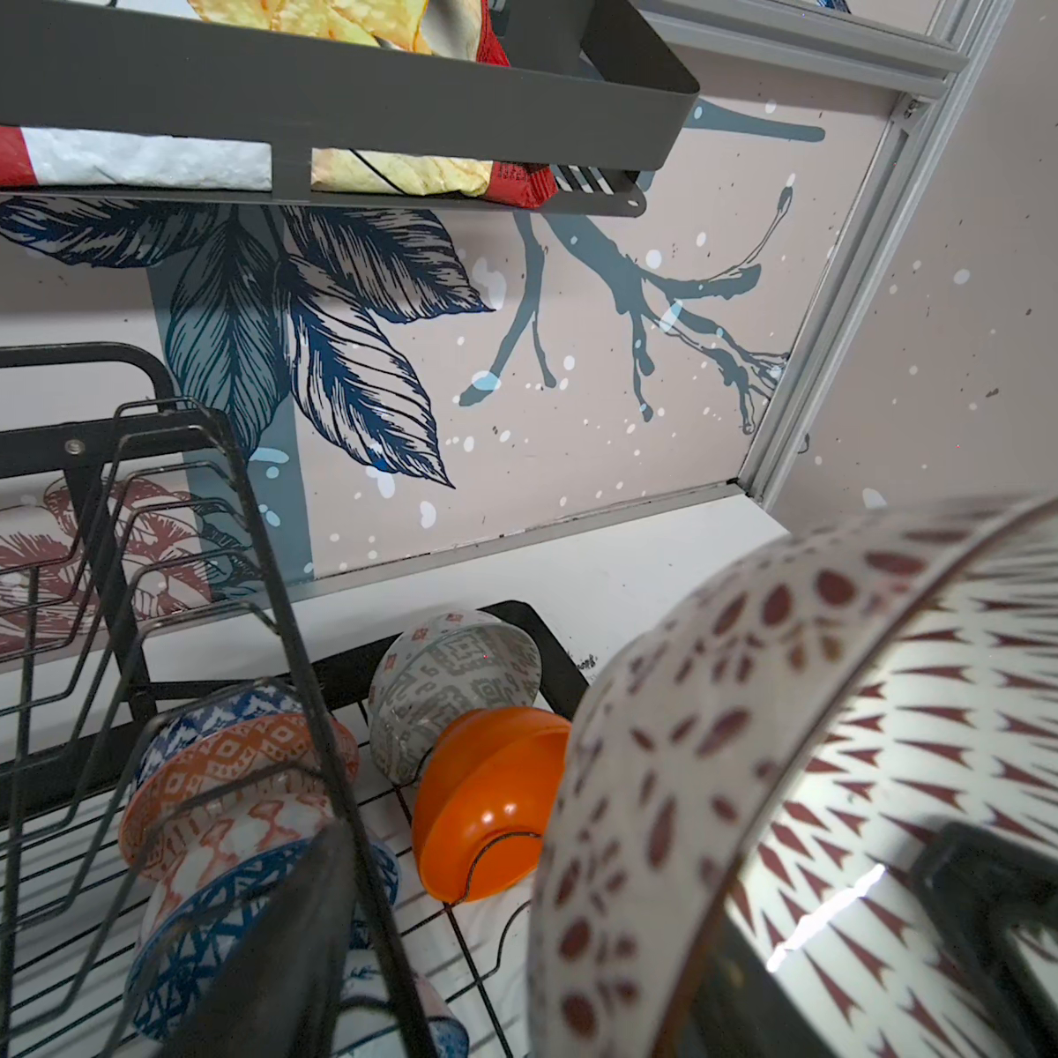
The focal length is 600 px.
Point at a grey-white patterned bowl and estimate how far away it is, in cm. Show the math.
Pixel: (462, 663)
Endpoints: (370, 731), (523, 632)
Span in pixels = √((523 - 370)² + (731 - 632)²) = 182 px
Physical span ≈ 10.5 cm
Distance from the camera = focal length · physical span / span in pixels = 600 · 10.5 / 182 = 34.6 cm
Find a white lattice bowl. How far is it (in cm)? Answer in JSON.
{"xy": [927, 666], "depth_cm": 11.2}
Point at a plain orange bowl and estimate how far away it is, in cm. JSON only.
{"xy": [497, 762], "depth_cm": 29.8}
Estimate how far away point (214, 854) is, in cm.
24.5
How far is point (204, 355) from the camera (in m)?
0.42
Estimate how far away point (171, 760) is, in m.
0.28
